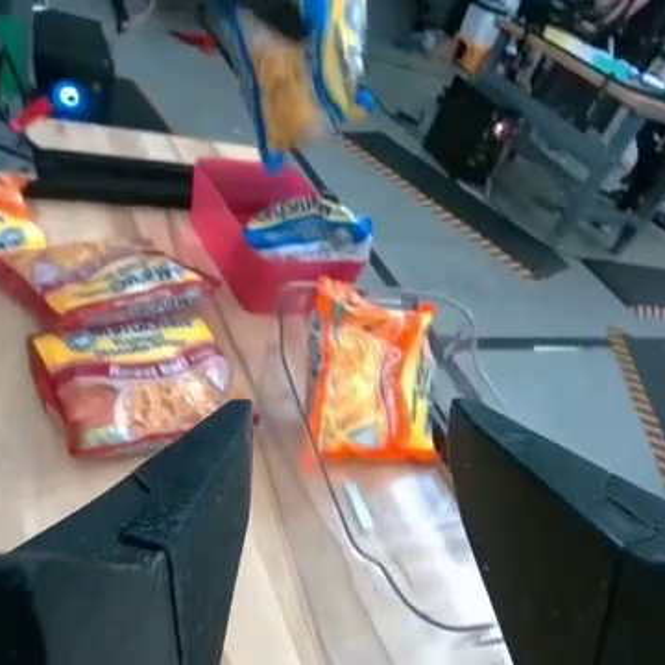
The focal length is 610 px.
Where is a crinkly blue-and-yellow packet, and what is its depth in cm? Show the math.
Location: (305, 91)
Endpoints: (243, 86), (362, 73)
Span in the image = sqrt((362 - 243)^2 + (86 - 73)^2) = 120 px
Real span ≈ 8.5 cm
Distance from the camera = focal length * real span / span in the image = 610 * 8.5 / 120 = 43.2 cm
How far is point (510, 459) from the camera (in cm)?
8.1
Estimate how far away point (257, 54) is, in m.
0.413
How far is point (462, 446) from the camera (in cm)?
9.8
